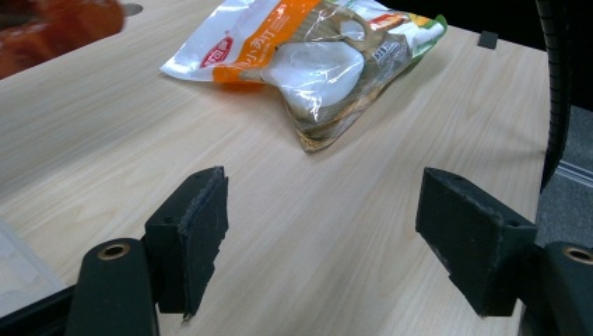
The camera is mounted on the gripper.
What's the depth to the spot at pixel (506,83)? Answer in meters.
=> about 0.325 meters
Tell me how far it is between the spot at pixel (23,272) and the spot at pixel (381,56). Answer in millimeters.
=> about 293 millimeters
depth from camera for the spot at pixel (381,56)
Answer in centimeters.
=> about 26.4 centimeters
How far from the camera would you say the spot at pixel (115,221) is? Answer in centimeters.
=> about 19.6 centimeters
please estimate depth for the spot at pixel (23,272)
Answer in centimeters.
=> about 17.1 centimeters
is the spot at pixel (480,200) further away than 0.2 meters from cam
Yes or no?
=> no
